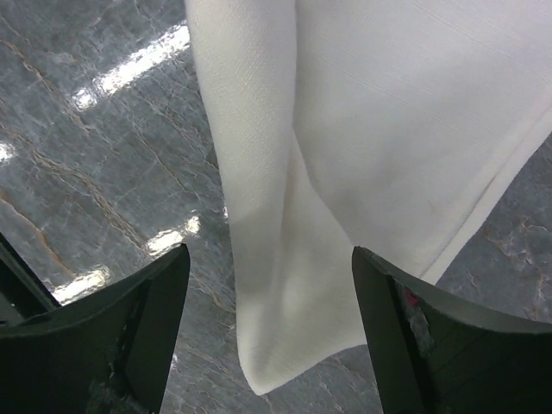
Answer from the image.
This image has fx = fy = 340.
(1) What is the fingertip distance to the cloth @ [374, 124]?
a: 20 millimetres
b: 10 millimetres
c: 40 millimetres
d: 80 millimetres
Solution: d: 80 millimetres
